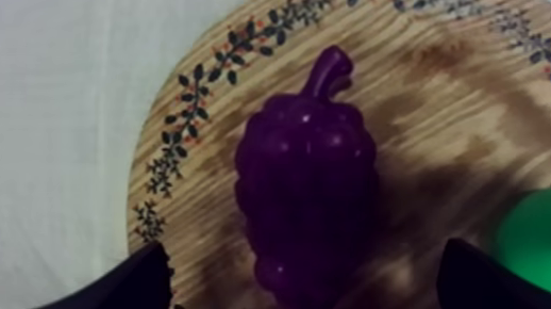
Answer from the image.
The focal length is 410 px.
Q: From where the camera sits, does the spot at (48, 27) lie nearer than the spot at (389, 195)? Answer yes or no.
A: no
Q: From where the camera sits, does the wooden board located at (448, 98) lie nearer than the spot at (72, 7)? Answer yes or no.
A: yes
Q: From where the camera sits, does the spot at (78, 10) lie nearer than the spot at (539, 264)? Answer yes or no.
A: no
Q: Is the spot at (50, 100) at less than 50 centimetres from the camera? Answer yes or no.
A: yes
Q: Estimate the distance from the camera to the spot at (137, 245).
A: 24.9 centimetres
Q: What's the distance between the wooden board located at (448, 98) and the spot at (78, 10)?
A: 26.3 centimetres
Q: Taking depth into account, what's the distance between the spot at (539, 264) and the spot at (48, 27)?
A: 35.6 centimetres
